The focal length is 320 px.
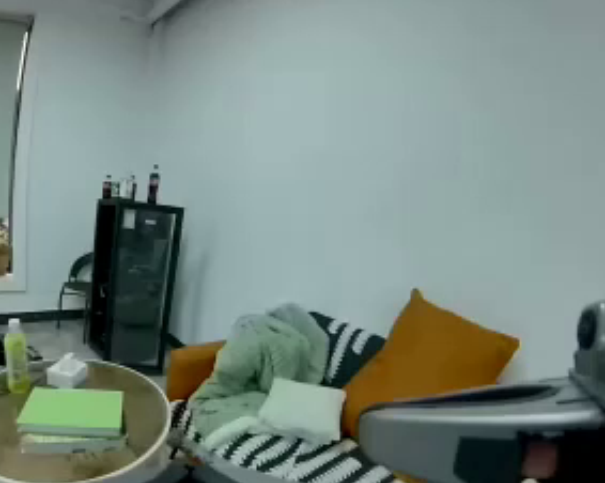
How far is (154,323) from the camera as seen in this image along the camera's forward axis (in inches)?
68.75

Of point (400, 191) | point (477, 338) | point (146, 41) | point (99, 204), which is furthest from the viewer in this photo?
point (146, 41)

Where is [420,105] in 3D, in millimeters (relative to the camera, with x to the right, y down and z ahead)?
(464, -520, 1279)

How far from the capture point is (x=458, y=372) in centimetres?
91.5

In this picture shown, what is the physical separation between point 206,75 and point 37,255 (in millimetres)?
1911

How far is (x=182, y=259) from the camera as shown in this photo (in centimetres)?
217.8

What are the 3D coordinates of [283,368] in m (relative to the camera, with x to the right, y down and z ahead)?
(-0.050, 0.431, 1.052)

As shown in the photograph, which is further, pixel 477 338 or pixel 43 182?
pixel 43 182

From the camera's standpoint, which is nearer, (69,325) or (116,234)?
(116,234)

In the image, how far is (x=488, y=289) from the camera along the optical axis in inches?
41.95

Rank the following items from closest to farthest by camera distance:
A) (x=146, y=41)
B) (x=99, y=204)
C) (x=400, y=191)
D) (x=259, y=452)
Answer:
1. (x=259, y=452)
2. (x=400, y=191)
3. (x=99, y=204)
4. (x=146, y=41)

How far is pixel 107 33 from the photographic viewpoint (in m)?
2.319

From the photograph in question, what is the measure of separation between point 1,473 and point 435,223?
146.0 centimetres

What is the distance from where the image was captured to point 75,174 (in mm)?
2209

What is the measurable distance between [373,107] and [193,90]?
1455 mm

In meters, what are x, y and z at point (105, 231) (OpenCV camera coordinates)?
(-1.245, -0.108, 1.822)

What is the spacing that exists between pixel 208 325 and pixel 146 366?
1.588 feet

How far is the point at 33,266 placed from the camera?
76.98 inches

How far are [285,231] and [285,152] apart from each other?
404mm

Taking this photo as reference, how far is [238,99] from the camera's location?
1926mm

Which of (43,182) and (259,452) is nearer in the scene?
(259,452)

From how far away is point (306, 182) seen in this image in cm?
158.2

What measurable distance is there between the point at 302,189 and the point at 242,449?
1.173 meters
